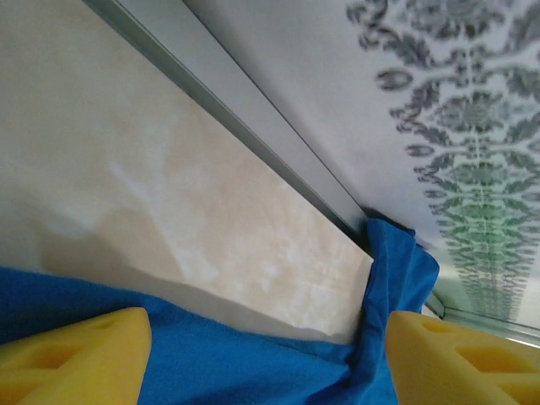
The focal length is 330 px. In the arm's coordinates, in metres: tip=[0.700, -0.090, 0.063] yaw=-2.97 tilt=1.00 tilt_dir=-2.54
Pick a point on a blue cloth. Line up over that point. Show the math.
Blue cloth: at (203, 362)
Going straight down, the gripper lands at: (182, 298)
Gap right in the image ≈ 0.006 m
Gap up in the image ≈ -0.025 m
Image right, in the arm's axes = (cos(yaw), sin(yaw)) = (cos(-2.97), sin(-2.97)) = (-0.985, -0.171)
Image up, in the arm's axes = (-sin(yaw), cos(yaw)) = (0.171, -0.985)
Move = gap right × image right + gap up × image up = 0.006 × (-0.985, -0.171) + (-0.025) × (0.171, -0.985) = (-0.010, 0.024) m
New position = tip + move = (0.700, -0.090) + (-0.010, 0.024) = (0.690, -0.066) m
Distance to move = √((-0.010)² + 0.024²) = 0.026 m
Lined up before the move (within 0.02 m)? 0.026 ≥ 0.02, so no
